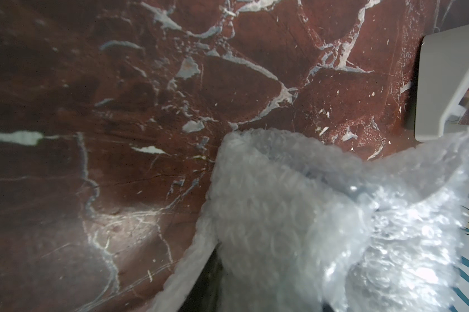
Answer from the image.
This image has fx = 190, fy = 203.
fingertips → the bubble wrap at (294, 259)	3.6 centimeters.
